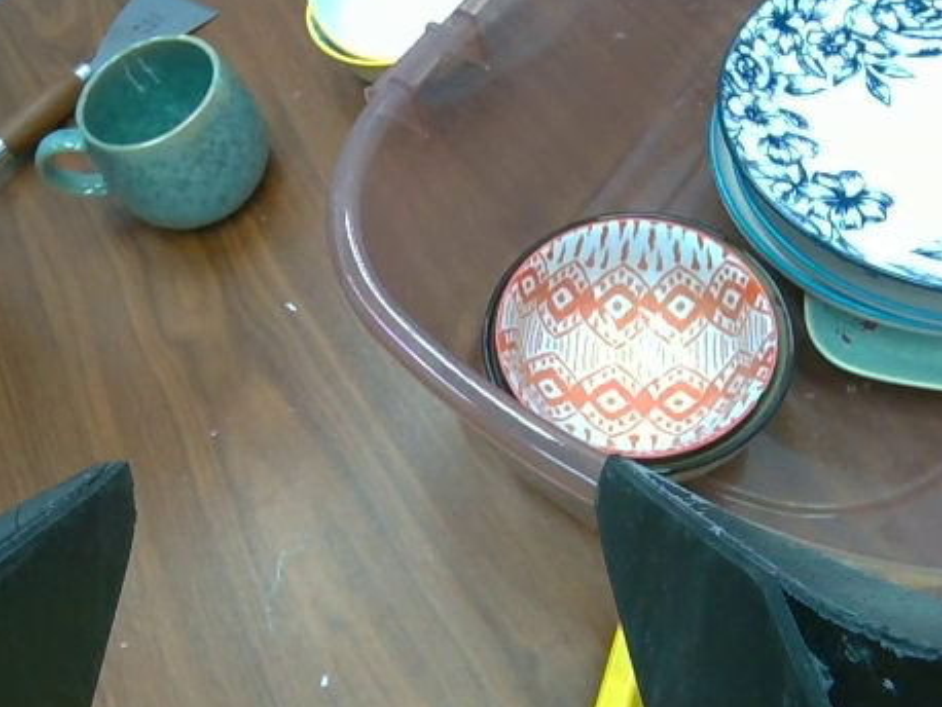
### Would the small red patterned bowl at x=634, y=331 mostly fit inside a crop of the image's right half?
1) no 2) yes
2

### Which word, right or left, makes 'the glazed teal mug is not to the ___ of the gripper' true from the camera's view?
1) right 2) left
1

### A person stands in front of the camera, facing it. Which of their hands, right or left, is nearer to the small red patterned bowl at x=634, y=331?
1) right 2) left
2

